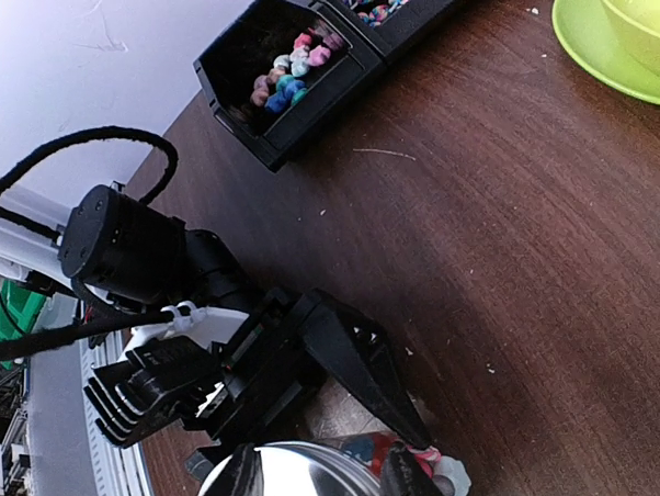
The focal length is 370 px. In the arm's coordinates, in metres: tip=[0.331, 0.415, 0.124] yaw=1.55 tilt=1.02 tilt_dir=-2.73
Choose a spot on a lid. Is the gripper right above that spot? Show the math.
Lid: pixel (315, 485)
Going straight down, the gripper lands at: (343, 457)
Gap right in the image ≈ -0.007 m
Gap up in the image ≈ -0.009 m
Image right, in the arm's axes = (cos(yaw), sin(yaw)) = (cos(1.55), sin(1.55)) = (0.021, 1.000)
Image up, in the arm's axes = (-sin(yaw), cos(yaw)) = (-1.000, 0.021)
Move = gap right × image right + gap up × image up = -0.007 × (0.021, 1.000) + (-0.009) × (-1.000, 0.021) = (0.009, -0.007) m
New position = tip + move = (0.331, 0.415) + (0.009, -0.007) = (0.340, 0.408) m
Length of the move = √(0.009² + (-0.007)²) = 0.011 m
Lined up (within 0.02 m)? 0.011 < 0.02, so yes
